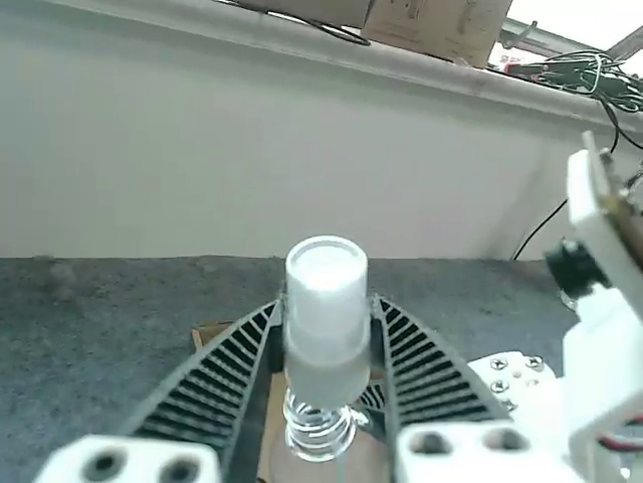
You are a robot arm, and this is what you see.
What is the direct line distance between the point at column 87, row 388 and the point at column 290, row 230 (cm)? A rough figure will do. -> 29
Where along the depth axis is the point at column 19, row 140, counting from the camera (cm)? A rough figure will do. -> 39
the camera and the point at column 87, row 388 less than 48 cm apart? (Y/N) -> Y
